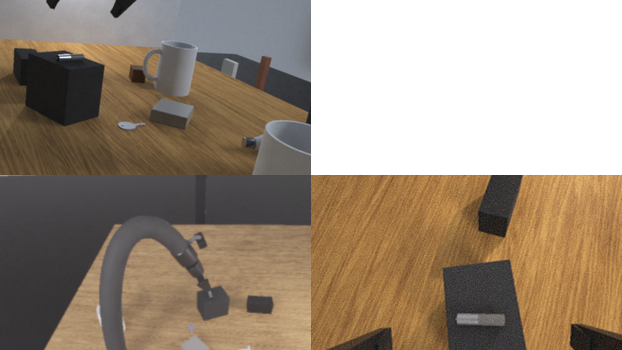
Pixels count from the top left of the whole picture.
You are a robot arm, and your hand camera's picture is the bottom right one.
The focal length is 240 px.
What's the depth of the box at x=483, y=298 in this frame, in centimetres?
22.9

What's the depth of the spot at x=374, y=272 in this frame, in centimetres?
34.4

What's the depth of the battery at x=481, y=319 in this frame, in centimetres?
21.1

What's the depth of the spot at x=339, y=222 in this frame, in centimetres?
38.3

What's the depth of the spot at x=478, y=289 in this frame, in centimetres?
23.3

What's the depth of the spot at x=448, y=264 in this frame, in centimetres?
34.1

